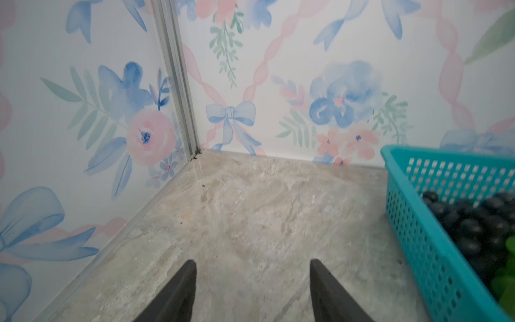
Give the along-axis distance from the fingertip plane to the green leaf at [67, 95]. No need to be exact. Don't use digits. twenty-two centimetres
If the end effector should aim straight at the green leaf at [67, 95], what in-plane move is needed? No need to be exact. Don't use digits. left twenty-eight centimetres, up five centimetres
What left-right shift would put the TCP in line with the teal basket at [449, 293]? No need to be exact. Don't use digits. right eighteen centimetres
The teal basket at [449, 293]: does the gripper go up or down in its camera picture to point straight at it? down
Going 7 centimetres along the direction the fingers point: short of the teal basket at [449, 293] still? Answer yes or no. no
